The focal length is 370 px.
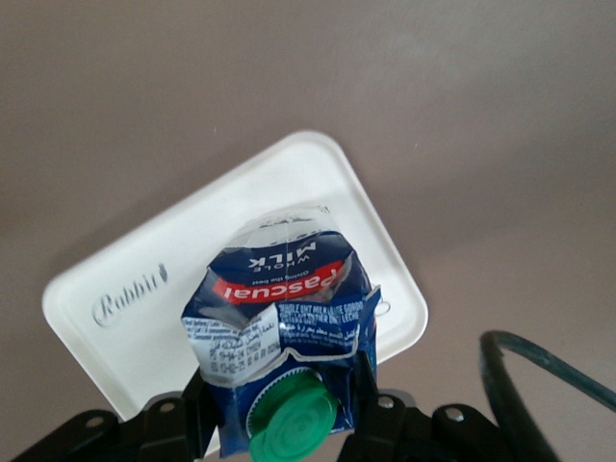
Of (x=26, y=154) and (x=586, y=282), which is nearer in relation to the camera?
(x=26, y=154)

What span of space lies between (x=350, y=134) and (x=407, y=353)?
212mm

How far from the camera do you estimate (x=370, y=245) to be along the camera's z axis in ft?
1.077

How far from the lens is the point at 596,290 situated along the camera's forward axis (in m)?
0.349

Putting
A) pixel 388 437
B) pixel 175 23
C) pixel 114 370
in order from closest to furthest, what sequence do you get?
pixel 388 437 → pixel 175 23 → pixel 114 370

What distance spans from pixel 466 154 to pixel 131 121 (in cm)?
28.6

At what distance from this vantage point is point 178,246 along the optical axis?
32.0cm

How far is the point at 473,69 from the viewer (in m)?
0.309

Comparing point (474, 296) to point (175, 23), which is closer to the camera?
point (175, 23)

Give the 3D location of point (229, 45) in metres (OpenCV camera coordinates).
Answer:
(-0.066, -0.152, 0.301)

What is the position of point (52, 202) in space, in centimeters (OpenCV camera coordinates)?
(-22.3, -2.6, 31.9)

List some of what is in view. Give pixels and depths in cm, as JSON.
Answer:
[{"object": "tray", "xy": [125, 289], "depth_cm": 32.4}, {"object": "milk", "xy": [279, 317], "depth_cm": 12.1}]

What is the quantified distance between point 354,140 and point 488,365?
250mm

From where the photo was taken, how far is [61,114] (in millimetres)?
306

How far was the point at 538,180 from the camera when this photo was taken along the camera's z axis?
32.8 centimetres

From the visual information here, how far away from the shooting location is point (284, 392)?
120 millimetres

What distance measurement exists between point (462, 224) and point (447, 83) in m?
0.123

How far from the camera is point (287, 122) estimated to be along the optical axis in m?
0.313
